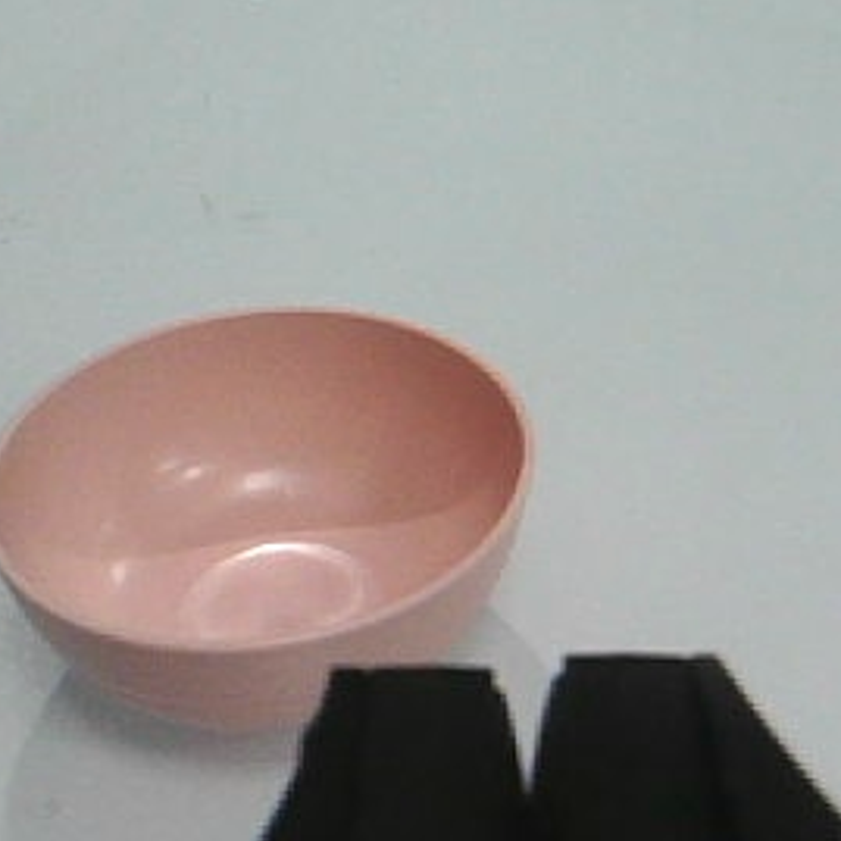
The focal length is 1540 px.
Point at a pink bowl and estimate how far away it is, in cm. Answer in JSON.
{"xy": [261, 501], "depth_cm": 43.7}
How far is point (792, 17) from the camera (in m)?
0.77
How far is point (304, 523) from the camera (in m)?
0.44
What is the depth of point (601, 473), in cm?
47.2
